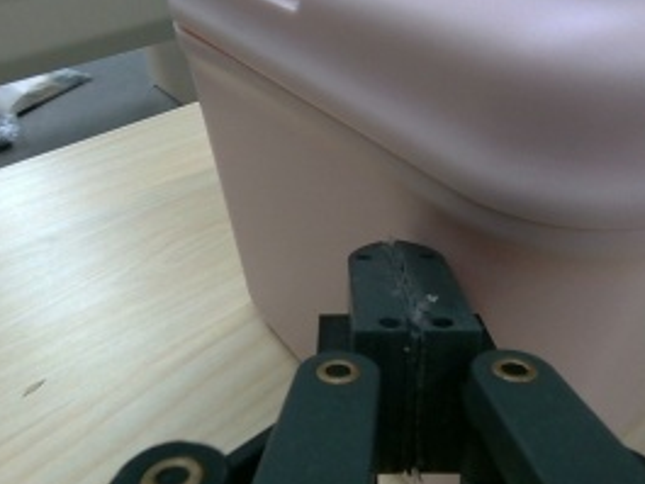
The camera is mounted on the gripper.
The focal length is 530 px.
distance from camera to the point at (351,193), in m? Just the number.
0.123
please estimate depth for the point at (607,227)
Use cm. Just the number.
7.2
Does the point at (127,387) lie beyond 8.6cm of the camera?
Yes
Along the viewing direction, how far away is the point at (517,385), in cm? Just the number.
6.6
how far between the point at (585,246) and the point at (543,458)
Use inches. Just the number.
1.4
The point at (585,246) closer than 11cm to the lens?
Yes
